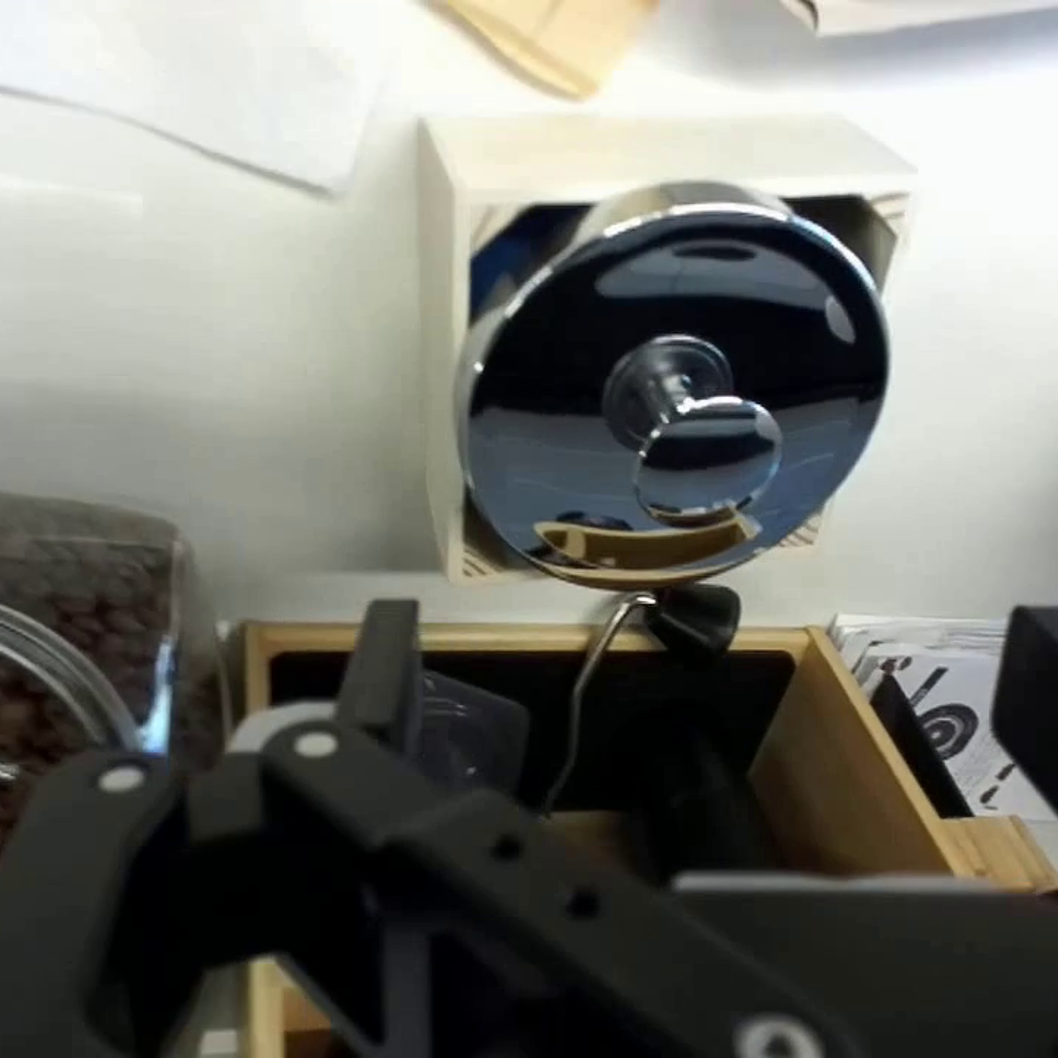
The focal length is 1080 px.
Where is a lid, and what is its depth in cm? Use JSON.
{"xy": [675, 369], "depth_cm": 29.6}
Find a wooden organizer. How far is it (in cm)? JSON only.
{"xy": [857, 825], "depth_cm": 44.6}
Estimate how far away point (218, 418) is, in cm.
36.7
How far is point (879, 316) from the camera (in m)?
0.299
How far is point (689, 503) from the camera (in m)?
0.322
